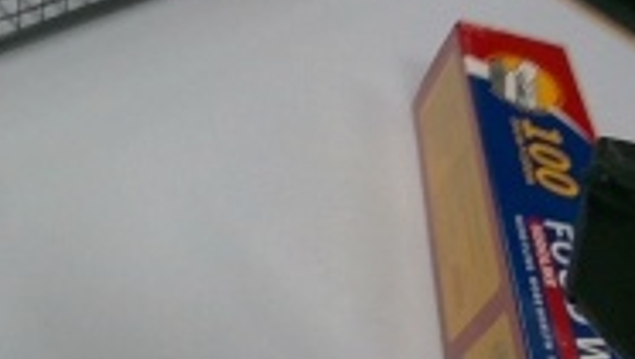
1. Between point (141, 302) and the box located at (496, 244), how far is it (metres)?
0.126 m.
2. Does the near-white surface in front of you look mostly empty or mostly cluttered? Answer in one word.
Empty
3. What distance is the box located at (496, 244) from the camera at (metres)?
0.268 m.
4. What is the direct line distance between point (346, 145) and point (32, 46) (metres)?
0.154 m.
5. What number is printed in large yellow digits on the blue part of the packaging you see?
The number printed in yellow is 100.
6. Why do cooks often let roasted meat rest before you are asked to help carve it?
Resting helps the meat hold on to its juices when it is cut.
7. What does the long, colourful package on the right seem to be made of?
It seems to be made of thin cardboard.
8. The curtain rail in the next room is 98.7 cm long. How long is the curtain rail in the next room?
The curtain rail is 98.7 cm long.
